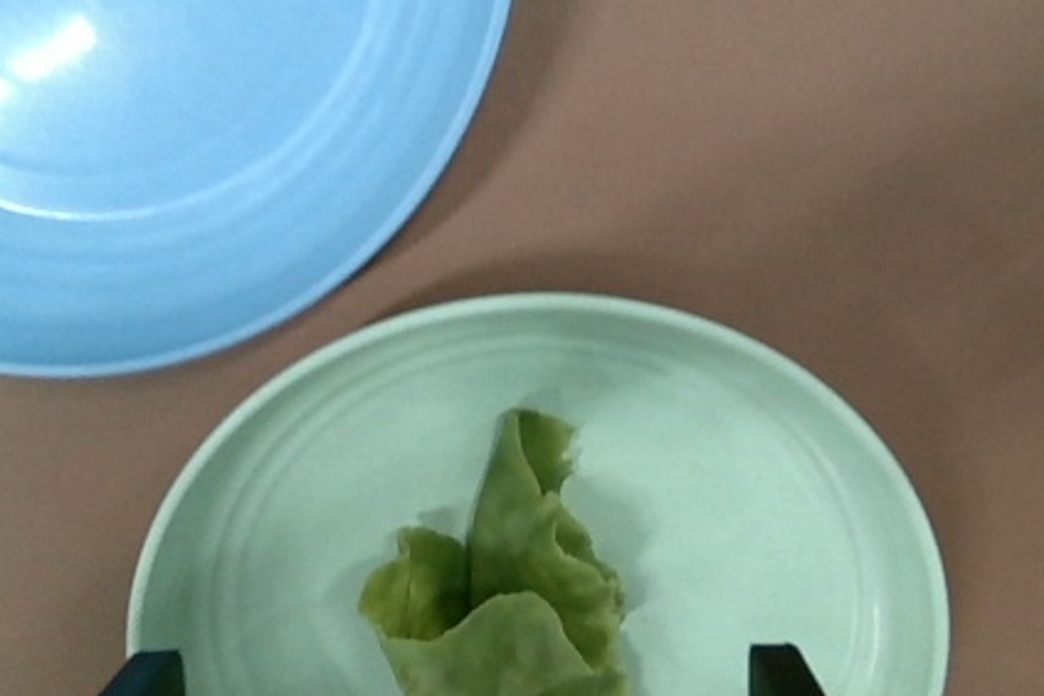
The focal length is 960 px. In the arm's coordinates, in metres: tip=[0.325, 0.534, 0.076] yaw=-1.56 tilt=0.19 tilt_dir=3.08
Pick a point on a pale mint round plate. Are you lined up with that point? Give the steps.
Pale mint round plate: at (825, 504)
Spot straight below the gripper: (489, 479)
Gap right in the image: about 0.081 m
Gap up in the image: about -0.008 m
Image right, in the arm's axes = (cos(yaw), sin(yaw)) = (cos(-1.56), sin(-1.56)) = (0.011, -1.000)
Image up, in the arm's axes = (-sin(yaw), cos(yaw)) = (1.000, 0.011)
Move = gap right * image right + gap up * image up = 0.081 * (0.011, -1.000) + (-0.008) * (1.000, 0.011) = (-0.007, -0.081) m
Target = tip + move = (0.325, 0.534) + (-0.007, -0.081) = (0.318, 0.453) m
Distance to move = sqrt((-0.007)^2 + (-0.081)^2) = 0.081 m
Lined up (within 0.02 m)? 0.081 >= 0.02, so no
